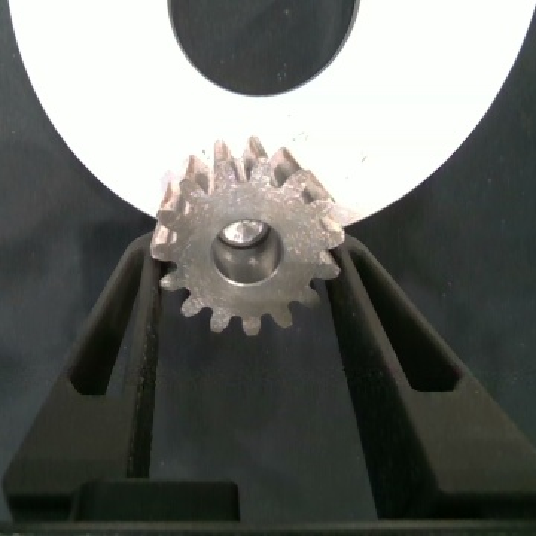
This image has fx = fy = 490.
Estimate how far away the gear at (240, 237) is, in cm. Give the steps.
Physical span ≈ 4.0 cm
Edges: (179, 180), (312, 304)
Span in pixels = sqrt((312 - 179)^2 + (304 - 180)^2) = 182 px
Distance from the camera = focal length * physical span / span in pixels = 490 * 4.0 / 182 = 10.8 cm
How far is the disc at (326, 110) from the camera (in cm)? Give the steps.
Physical span ≈ 12.4 cm
Edges: (46, 110), (486, 110)
Span in pixels = 486 - 46 = 440 px
Distance from the camera = focal length * physical span / span in pixels = 490 * 12.4 / 440 = 13.8 cm
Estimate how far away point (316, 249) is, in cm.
10.2
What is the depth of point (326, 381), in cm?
18.0
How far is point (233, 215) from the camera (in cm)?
10.1
